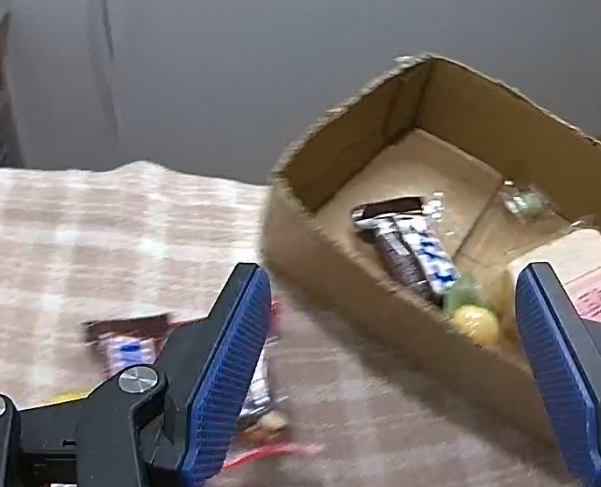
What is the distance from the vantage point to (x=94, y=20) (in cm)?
62.0

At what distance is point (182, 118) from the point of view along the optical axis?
757 millimetres

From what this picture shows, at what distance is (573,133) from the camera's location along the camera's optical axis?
0.976 ft

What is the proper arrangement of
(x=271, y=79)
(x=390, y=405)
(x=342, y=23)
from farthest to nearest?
(x=271, y=79) → (x=342, y=23) → (x=390, y=405)

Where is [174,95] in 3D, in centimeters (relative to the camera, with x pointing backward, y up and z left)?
(-72.3, 20.0, 18.1)

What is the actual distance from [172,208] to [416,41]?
50.5cm

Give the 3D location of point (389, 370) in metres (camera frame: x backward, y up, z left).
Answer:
(-0.258, -0.063, -0.041)

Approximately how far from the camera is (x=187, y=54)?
2.205 feet

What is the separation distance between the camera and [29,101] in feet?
2.343

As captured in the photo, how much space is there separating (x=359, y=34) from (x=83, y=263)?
0.524 metres

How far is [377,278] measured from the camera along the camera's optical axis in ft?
0.703

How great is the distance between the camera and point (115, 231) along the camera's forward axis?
0.908ft

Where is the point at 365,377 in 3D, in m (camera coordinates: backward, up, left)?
(-0.254, -0.065, -0.029)

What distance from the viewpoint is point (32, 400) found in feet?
0.715

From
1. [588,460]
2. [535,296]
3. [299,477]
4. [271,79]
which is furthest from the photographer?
[271,79]

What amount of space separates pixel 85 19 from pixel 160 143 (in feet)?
0.746

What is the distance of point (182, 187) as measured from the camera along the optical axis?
311 mm

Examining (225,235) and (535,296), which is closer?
(535,296)

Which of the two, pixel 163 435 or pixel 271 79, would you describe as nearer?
pixel 163 435

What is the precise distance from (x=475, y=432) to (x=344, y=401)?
2.56 inches

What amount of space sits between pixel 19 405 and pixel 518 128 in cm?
32.3

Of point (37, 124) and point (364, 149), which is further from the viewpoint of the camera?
point (37, 124)
